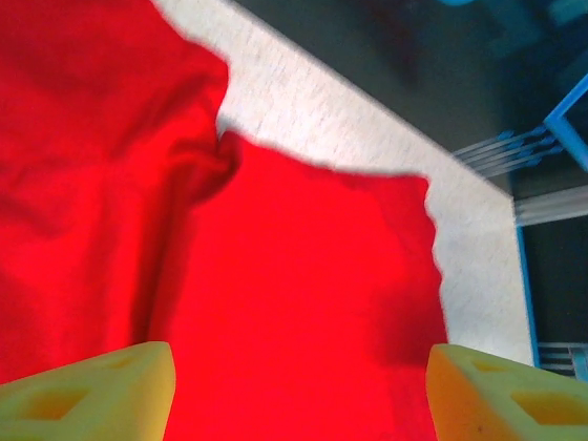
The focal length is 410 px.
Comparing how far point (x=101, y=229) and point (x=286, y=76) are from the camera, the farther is point (x=286, y=76).
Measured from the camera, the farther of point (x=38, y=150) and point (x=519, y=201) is point (x=519, y=201).
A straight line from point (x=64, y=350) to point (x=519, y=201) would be 32.0 inches long.
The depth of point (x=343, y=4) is 15.0 inches.
